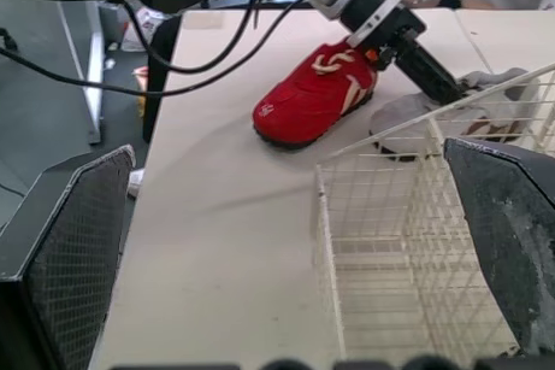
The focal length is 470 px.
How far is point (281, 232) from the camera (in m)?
0.38
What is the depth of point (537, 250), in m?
0.07
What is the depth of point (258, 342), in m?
0.32
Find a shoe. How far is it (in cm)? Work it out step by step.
Pixel: (335, 81)
Endpoints: (260, 137), (365, 58)
Size in pixels = √((365 - 260)² + (137 - 58)²) = 131 px
Physical size ≈ 13.0 cm
Distance = focal length · physical size / size in pixels = 470 · 13.0 / 131 = 46.6 cm
